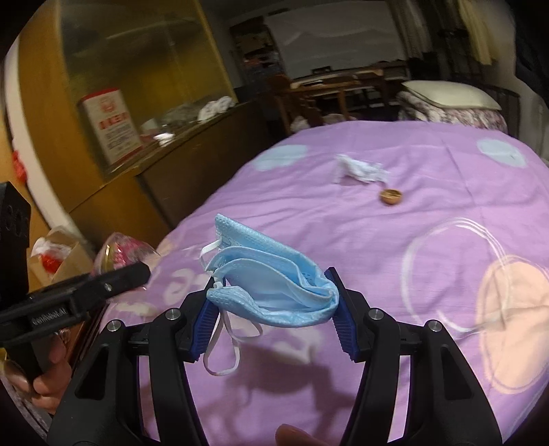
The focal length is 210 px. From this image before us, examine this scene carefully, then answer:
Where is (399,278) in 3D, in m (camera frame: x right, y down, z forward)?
(0.126, 0.060, 0.182)

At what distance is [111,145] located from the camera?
1.436ft

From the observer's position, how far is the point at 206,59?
1.101 metres

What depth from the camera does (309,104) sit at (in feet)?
3.317

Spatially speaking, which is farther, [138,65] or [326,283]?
[138,65]

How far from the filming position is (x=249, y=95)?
2410mm

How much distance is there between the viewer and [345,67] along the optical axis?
2.335m

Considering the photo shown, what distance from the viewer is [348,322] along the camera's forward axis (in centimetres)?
7.2

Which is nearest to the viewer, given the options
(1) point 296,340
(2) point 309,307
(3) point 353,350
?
(3) point 353,350

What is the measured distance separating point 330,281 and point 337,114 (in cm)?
145.6

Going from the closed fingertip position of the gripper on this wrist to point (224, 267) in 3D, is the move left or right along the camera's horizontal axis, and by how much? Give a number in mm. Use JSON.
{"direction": "left", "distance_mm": 25}

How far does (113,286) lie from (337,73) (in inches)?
76.17

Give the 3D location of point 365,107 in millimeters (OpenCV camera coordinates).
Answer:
(1194, -1479, 2322)

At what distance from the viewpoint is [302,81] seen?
4.882 ft

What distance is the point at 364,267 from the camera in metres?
0.210

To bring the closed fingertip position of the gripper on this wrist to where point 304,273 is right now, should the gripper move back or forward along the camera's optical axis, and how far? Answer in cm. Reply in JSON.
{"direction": "back", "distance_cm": 3.3}

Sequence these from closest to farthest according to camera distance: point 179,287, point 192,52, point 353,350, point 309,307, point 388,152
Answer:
point 353,350 < point 309,307 < point 179,287 < point 388,152 < point 192,52

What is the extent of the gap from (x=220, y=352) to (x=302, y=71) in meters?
3.310

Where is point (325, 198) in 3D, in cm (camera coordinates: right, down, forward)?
(8.0, -3.4, 33.5)

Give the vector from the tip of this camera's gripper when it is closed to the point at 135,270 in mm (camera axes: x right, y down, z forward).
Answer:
(-105, 2, 0)

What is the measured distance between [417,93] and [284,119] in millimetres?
884

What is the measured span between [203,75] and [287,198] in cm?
137.6

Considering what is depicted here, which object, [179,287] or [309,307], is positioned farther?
[179,287]

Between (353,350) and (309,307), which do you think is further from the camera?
(309,307)

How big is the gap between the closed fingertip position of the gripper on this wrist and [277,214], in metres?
0.215

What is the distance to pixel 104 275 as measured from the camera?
0.351ft

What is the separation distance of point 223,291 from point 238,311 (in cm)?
1.1
